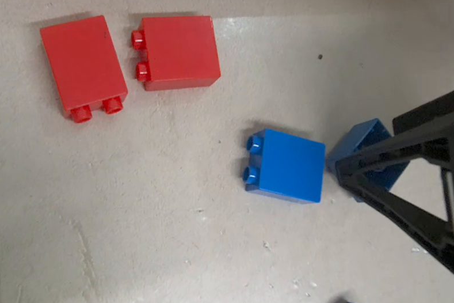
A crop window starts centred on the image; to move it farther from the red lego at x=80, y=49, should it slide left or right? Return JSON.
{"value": "right"}
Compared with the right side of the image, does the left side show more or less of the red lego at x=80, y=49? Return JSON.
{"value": "more"}
